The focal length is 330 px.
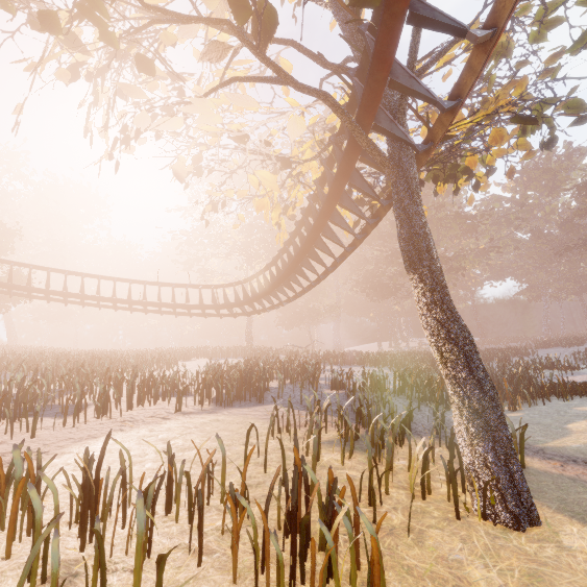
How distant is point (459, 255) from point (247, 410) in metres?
40.2

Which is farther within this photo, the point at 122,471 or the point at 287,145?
the point at 287,145

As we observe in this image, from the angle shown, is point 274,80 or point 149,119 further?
point 149,119

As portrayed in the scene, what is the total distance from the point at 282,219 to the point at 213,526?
36.5ft

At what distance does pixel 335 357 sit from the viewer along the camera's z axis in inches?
1264

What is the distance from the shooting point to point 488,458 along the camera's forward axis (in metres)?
4.89

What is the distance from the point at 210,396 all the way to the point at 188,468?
17.5 feet

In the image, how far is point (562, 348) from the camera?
42.3 m

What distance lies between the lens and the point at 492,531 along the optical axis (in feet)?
14.9

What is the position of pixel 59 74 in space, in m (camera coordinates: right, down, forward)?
(-4.17, -3.89, 6.01)

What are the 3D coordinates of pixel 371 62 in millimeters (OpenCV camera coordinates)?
(1225, -3631, 5380)

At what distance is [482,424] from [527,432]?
6595 mm

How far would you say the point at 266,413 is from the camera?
10469 mm

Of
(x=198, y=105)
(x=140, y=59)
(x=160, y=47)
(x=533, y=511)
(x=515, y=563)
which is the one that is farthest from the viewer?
(x=160, y=47)

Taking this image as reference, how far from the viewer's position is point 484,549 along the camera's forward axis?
412cm

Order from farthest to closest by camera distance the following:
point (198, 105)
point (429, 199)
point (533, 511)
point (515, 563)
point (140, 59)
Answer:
1. point (429, 199)
2. point (198, 105)
3. point (140, 59)
4. point (533, 511)
5. point (515, 563)

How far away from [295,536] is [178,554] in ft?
5.20

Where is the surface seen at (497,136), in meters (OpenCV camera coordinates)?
(5.65, -4.35, 9.47)

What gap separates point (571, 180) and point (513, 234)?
57.7 feet

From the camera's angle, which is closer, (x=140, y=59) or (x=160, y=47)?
(x=140, y=59)

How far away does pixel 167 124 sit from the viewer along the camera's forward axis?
266 inches

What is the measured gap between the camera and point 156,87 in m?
6.83

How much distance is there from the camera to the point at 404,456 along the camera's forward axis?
728 cm
